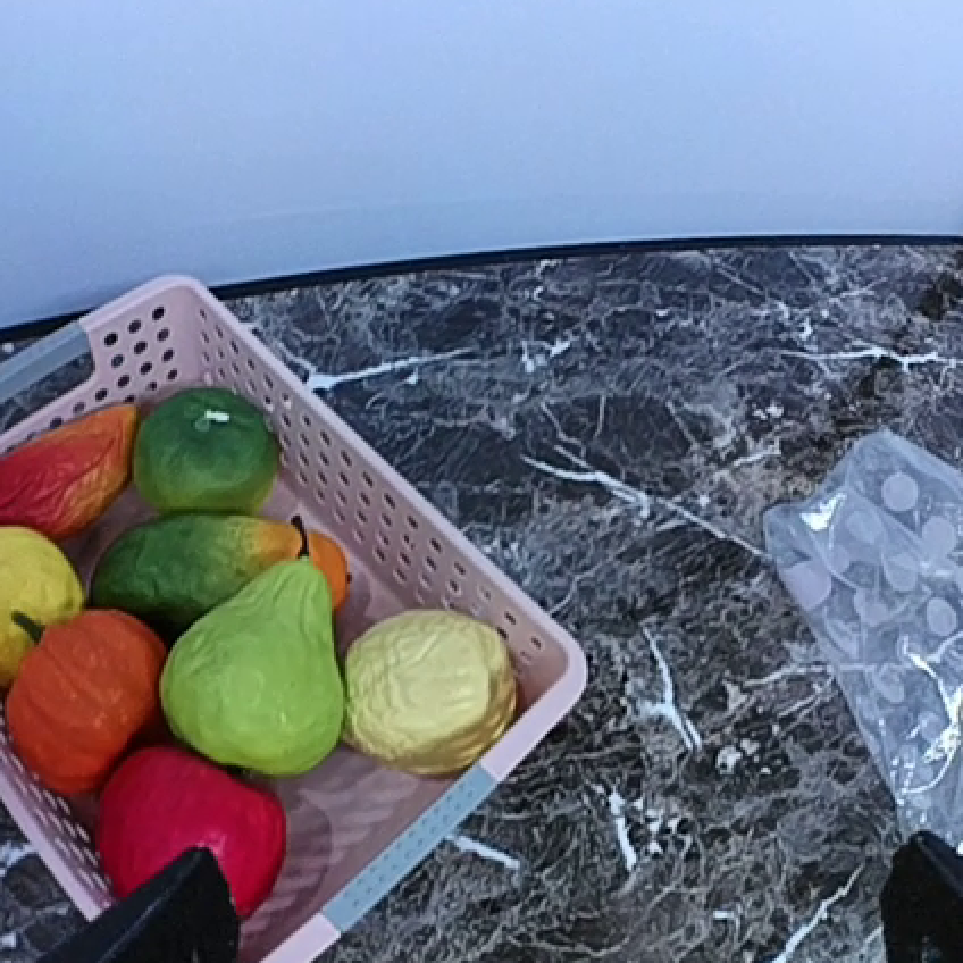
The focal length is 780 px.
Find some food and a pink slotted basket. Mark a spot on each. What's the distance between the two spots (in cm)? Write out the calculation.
Food: at (430, 673), depth ≈ 29.7 cm
Pink slotted basket: at (369, 821), depth ≈ 32.3 cm
Offset across the image ≈ 8.5 cm
Depth offset = 32.3 - 29.7 = 2.6 cm
Distance = √(offset across the image² + depth offset²) = √(8.5² + 2.6²) = 8.9 cm
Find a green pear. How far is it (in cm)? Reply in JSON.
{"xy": [253, 693], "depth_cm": 26.2}
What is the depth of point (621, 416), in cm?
49.5
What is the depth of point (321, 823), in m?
0.32
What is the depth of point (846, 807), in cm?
37.7
